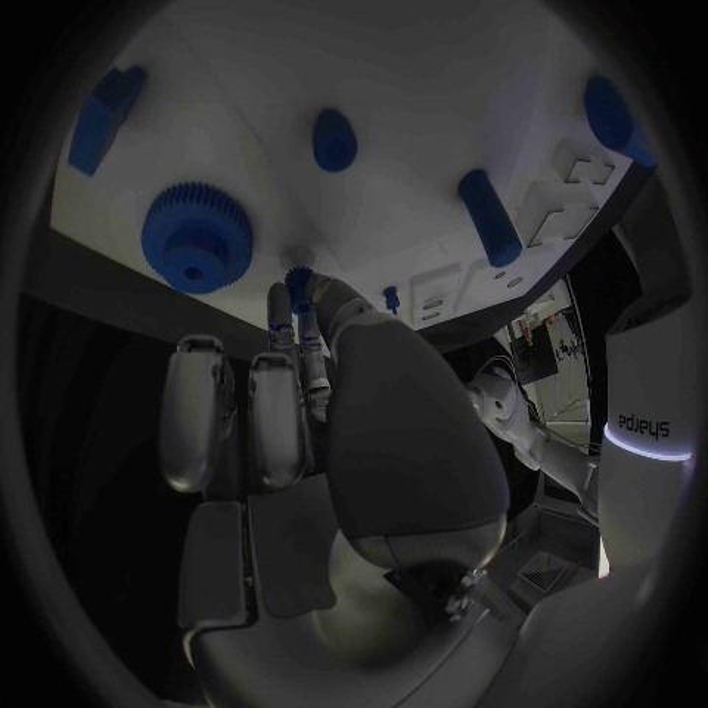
**the depth at the larger blue gear at (195, 232)?**
approx. 6.7cm

**Work out how far the larger blue gear at (195, 232) is from the spot at pixel (272, 216).**
approx. 4.0cm

**distance from the spot at pixel (325, 247) to the spot at pixel (499, 186)?**
approx. 11.0cm

**Please identify which of the spot at pixel (255, 313) and the spot at pixel (301, 260) is nearest the camera.**
the spot at pixel (301, 260)

